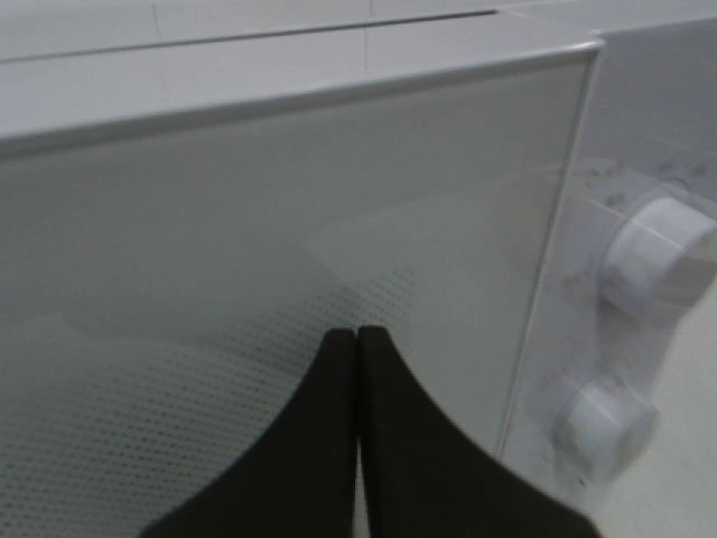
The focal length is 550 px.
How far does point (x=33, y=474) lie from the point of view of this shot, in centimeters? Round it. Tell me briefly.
The range from the camera to point (x=33, y=474) is 11 centimetres.
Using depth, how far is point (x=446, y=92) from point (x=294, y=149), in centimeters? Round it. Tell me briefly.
The 3D distance between point (x=446, y=92) and point (x=294, y=149) comes to 3 centimetres.
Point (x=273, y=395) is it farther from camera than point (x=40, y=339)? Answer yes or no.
yes
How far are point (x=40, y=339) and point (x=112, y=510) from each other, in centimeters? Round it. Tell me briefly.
The distance of point (x=40, y=339) from point (x=112, y=510) is about 5 centimetres.
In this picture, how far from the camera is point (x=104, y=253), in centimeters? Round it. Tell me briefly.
The distance between the lens and point (x=104, y=253) is 9 centimetres.
